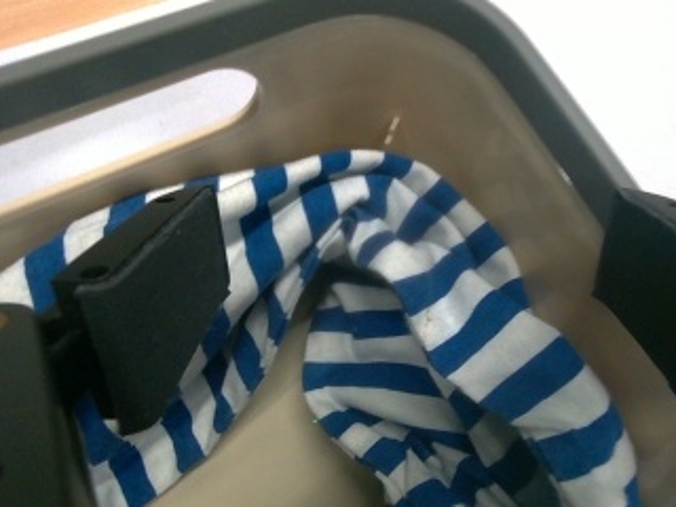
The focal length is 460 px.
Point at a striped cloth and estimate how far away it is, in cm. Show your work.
Location: (455, 396)
Opposite edges: (357, 153), (357, 459)
Apparent span = 459 - 153 = 306 px
Real span ≈ 8.6 cm
Distance = focal length · real span / apparent span = 460 · 8.6 / 306 = 12.9 cm
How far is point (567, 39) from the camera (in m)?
0.219
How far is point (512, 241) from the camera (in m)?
0.134
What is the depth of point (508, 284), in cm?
12.8
